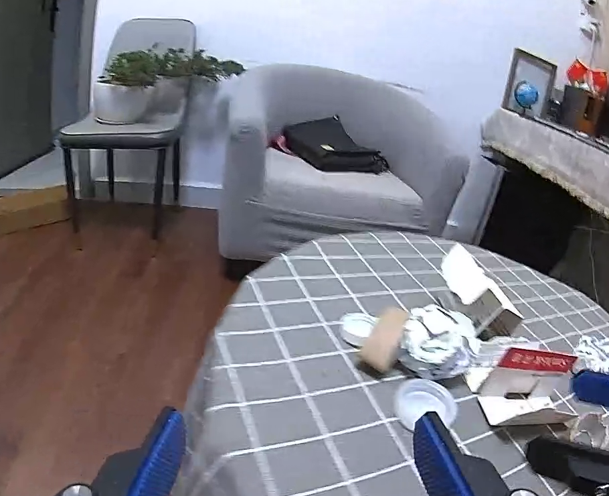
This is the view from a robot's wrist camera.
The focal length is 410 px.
- sensor-to-point at (430, 350) distance: 10.0 in
- foil ball (x, y): (435, 344)
- tabletop pixel: (301, 401)
- pixel of the round table: (301, 468)
- the point at (495, 65) observed depth: 61.3 in
